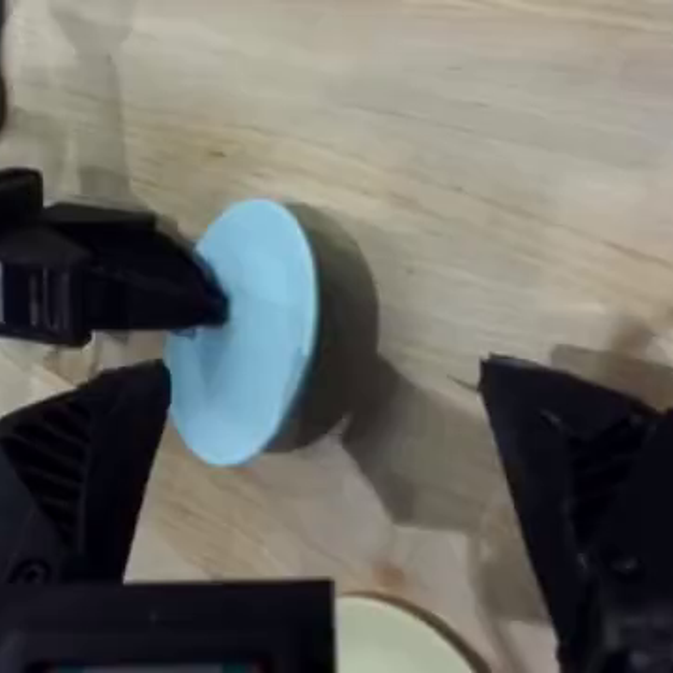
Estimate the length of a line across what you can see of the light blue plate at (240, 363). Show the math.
Physical size: about 11.1 cm
Edges: (205, 459), (284, 208)
Apparent size = sqrt((284 - 205)^2 + (459 - 208)^2) = 263 px
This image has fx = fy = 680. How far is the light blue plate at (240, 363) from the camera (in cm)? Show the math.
Depth = focal length * physical size / apparent size = 680 * 11.1 / 263 = 28.7 cm
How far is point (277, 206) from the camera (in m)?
0.28
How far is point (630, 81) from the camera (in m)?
0.23
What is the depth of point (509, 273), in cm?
25.5
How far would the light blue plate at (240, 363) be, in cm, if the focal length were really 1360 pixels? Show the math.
Depth = focal length * physical size / apparent size = 1360 * 11.1 / 263 = 57.4 cm
